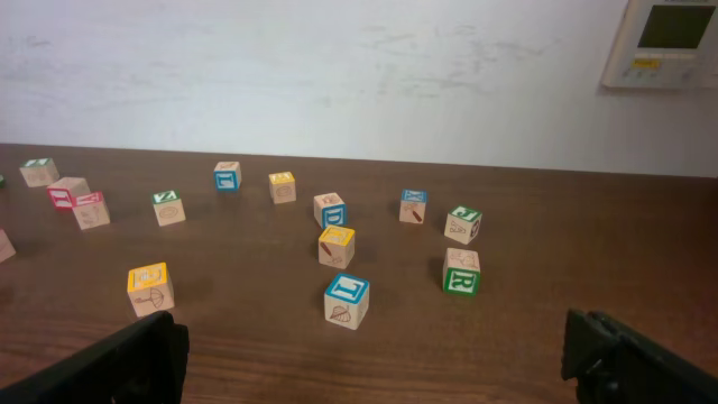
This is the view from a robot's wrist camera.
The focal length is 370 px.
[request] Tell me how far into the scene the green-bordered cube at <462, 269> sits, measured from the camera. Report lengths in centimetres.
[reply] 34.4 cm
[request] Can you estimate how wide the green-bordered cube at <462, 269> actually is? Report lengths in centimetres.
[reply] 3.3 cm
